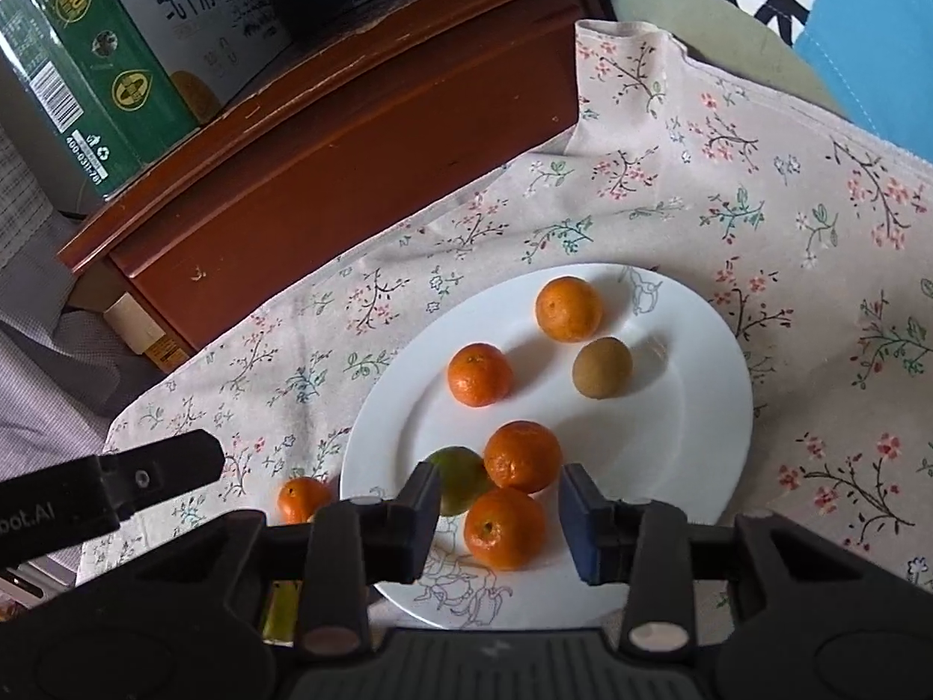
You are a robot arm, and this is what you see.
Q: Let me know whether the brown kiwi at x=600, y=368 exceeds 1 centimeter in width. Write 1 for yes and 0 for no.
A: 1
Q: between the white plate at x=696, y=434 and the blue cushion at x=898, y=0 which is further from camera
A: the white plate
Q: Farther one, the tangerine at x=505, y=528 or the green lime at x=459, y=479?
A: the green lime
